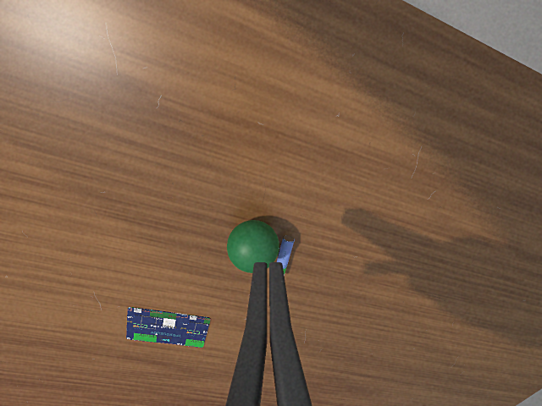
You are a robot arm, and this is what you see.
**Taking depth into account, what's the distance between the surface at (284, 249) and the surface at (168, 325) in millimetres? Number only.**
165

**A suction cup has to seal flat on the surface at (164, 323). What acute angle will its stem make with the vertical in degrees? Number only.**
0

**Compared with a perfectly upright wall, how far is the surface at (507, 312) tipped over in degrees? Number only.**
90

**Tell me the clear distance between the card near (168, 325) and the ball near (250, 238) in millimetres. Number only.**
104

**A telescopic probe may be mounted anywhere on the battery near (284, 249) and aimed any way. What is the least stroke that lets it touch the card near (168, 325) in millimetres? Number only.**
96

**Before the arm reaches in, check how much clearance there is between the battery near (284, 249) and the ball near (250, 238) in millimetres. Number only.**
9

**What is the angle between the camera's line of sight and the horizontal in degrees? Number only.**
62

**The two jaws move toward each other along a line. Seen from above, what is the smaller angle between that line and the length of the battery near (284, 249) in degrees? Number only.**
79

